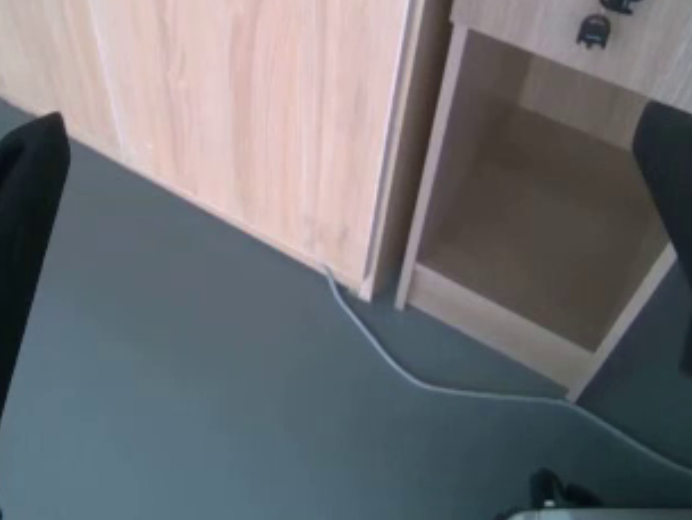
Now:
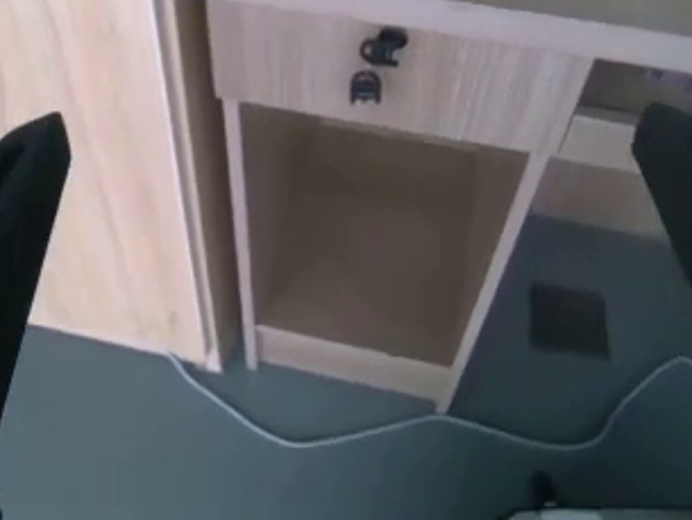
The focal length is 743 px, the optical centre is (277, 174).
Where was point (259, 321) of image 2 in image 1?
[420, 259]
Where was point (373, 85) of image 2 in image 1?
[602, 29]
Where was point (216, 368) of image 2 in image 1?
[366, 297]
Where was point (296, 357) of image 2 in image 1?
[443, 307]
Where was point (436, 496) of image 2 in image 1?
[548, 472]
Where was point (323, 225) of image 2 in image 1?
[498, 195]
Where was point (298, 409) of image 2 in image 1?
[432, 356]
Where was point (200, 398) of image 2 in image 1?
[345, 320]
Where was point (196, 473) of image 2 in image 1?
[326, 381]
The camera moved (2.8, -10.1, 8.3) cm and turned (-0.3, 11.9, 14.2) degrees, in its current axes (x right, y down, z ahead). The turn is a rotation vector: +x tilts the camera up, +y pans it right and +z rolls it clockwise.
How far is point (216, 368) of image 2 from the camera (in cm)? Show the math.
Match in image 1: (366, 297)
Lens distortion: small
Without the rotation = (366, 297) rotated by (0.3, -11.9, -14.2) degrees = (239, 286)
Shift in y = 286 - 368 = -82 px
Pixels from centre = 286 - 174 = 112 px
Depth = (focal length * move down - pixels from centre * move ahead) / shift = (743 * (-10.1) - 112 * 8.3) / (-82) = (-7504.3 - 929.6) / (-82) = -8433.9 / (-82) = 102.9 cm
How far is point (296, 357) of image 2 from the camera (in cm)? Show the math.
Match in image 1: (443, 307)
Lens distortion: small
Without the rotation = (443, 307) rotated by (0.3, -11.9, -14.2) degrees = (314, 275)
Shift in y = 275 - 357 = -82 px
Pixels from centre = 275 - 174 = 101 px
Depth = (focal length * move down - pixels from centre * move ahead) / shift = (743 * (-10.1) - 101 * 8.3) / (-82) = (-7504.3 - 838.3) / (-82) = -8342.6 / (-82) = 101.7 cm
